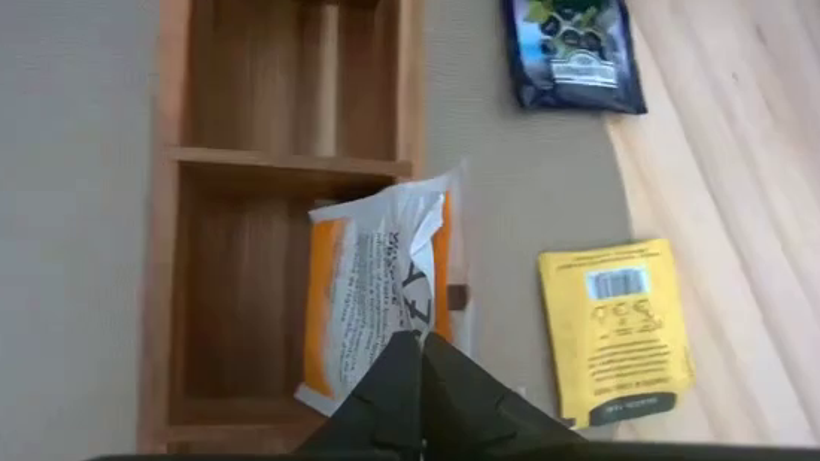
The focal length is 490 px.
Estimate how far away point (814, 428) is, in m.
0.233
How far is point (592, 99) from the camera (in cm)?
21.0
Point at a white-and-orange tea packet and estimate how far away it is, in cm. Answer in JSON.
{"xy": [374, 291], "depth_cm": 12.9}
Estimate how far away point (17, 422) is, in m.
0.165
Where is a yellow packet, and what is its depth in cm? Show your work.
Position in the image: (612, 328)
Edges: (606, 248), (630, 418)
Size in pixels = sqrt((630 - 606)^2 + (418 - 248)^2) = 172 px
Actual size ≈ 7.4 cm
Depth = focal length * actual size / size in pixels = 490 * 7.4 / 172 = 21.1 cm
